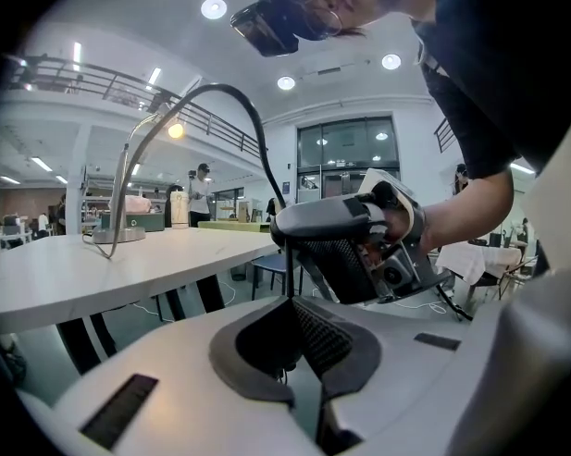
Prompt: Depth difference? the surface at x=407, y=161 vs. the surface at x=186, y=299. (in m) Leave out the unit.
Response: 1.89

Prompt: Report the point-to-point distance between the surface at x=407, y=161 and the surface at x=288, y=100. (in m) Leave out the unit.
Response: 4.31

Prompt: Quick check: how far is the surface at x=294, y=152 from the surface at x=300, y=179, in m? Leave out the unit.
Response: 1.01

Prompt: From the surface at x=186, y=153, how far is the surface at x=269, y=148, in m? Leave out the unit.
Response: 3.19

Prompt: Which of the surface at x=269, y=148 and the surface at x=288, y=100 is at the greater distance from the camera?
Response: surface at x=269, y=148

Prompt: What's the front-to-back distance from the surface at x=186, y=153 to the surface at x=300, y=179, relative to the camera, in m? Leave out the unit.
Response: 2.20

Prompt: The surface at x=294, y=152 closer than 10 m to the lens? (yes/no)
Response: yes

